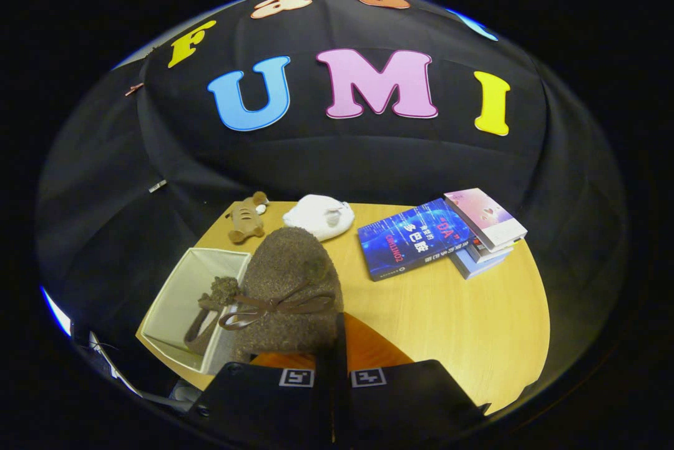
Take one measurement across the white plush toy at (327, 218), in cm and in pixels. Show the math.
True size: about 16.2 cm
Opposite edges: (295, 204), (348, 228)
Size in the image = sqrt((348 - 295)^2 + (228 - 204)^2) = 58 px
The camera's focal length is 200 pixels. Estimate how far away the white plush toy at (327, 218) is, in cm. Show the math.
Distance from the camera = focal length * true size / size in the image = 200 * 16.2 / 58 = 55.9 cm
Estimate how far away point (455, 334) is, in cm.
31.7
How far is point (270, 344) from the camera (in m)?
0.100
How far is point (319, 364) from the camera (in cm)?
7.9
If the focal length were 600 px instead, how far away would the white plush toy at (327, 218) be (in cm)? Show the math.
Distance from the camera = focal length * true size / size in the image = 600 * 16.2 / 58 = 167.6 cm
